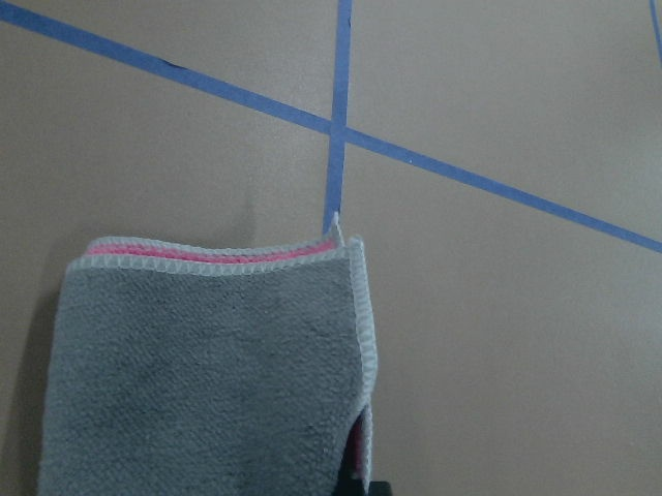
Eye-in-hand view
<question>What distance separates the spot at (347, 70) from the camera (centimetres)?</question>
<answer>29.9</answer>
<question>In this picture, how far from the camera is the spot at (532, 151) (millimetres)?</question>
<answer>367</answer>
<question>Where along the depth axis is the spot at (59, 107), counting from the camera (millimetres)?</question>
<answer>212</answer>
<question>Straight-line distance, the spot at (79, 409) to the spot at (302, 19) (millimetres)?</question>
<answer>244</answer>
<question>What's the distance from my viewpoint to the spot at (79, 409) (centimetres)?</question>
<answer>17.3</answer>
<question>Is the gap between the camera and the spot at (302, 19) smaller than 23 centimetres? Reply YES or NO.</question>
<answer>NO</answer>
